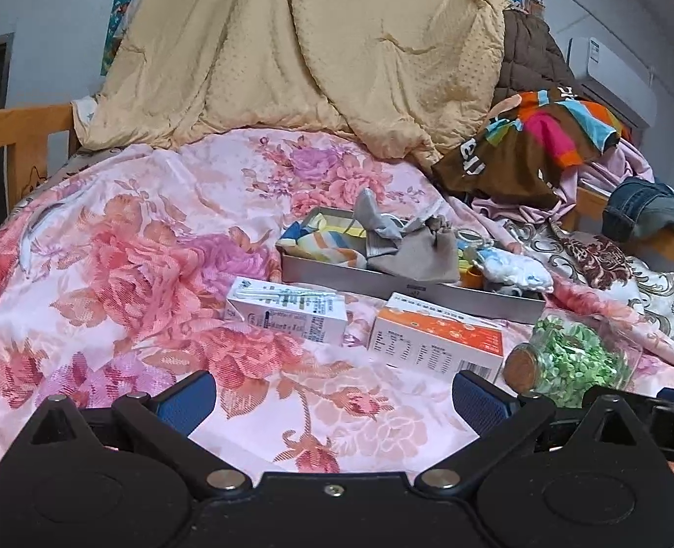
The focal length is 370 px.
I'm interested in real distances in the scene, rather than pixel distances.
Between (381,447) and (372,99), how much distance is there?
100.1 centimetres

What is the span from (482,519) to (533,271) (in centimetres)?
47.8

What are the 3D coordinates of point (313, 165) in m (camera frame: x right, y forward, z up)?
(-0.053, 0.823, 0.252)

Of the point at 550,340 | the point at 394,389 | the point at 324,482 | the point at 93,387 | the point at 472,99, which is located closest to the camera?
the point at 324,482

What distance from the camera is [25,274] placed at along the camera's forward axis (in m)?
0.208

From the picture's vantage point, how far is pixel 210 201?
0.578m

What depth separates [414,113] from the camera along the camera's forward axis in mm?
1025

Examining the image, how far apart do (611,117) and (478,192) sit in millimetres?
484

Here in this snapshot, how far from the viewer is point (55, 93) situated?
0.961 meters

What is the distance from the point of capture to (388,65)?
106.7cm

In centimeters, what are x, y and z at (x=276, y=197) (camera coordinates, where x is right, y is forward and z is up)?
(-12.3, 72.9, 15.6)

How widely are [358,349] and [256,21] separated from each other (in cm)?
103.5

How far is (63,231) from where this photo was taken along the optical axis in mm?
263

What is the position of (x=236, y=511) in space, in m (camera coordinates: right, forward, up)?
(-0.017, 0.049, -0.039)

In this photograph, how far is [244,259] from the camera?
1.515 feet

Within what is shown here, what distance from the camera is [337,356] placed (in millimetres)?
308

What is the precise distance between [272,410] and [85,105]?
784 millimetres

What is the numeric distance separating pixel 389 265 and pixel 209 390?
338 millimetres

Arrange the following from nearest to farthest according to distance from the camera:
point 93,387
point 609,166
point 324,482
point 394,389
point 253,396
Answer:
point 324,482
point 93,387
point 253,396
point 394,389
point 609,166

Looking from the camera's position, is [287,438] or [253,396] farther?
[253,396]

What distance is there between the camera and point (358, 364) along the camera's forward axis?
0.947 feet

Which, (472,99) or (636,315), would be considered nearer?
(636,315)

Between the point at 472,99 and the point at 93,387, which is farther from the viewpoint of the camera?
the point at 472,99
